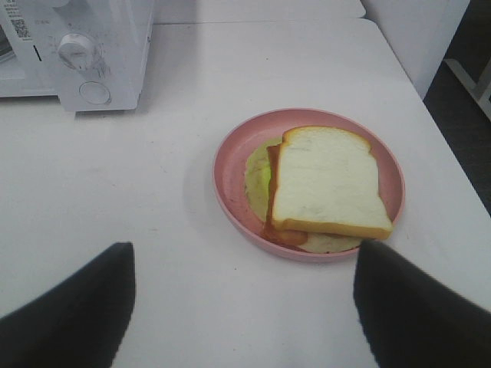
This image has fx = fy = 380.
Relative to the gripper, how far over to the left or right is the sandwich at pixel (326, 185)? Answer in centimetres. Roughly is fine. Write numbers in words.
nine centimetres to the right
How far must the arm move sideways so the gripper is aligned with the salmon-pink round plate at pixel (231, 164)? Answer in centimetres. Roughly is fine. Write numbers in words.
one centimetre to the left
